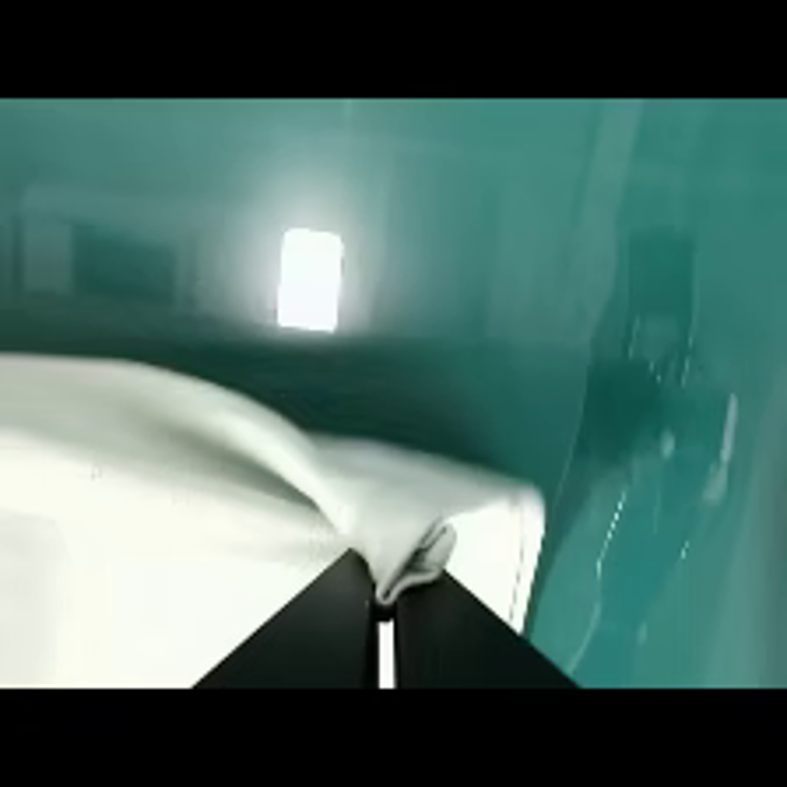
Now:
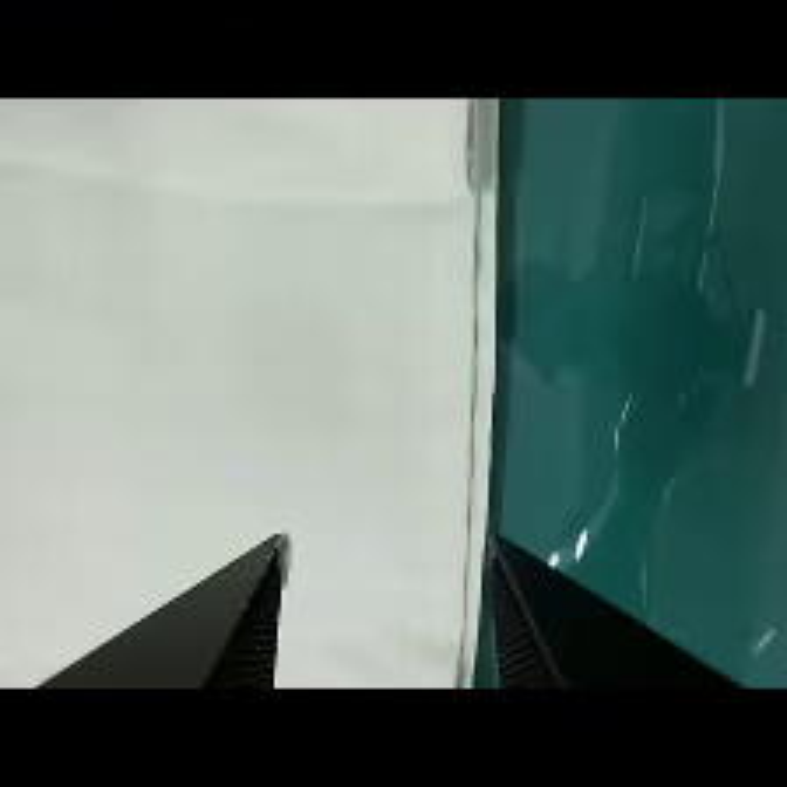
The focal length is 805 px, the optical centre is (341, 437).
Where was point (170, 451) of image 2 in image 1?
out of view
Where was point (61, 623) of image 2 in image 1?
out of view
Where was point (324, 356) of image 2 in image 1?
out of view
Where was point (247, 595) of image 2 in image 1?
on the gripper
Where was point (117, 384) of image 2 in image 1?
out of view
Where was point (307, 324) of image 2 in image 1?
out of view
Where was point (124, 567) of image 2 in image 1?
out of view
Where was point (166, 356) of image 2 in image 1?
out of view
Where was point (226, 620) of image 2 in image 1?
on the gripper
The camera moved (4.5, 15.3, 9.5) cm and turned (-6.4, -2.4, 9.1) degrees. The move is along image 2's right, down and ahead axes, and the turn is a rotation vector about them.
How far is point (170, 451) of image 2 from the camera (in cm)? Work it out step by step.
In image 1: out of view, so can't triangulate
Depth by eye ≈ 29.4 cm
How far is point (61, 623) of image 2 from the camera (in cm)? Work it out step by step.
In image 1: out of view, so can't triangulate
Depth by eye ≈ 34.4 cm
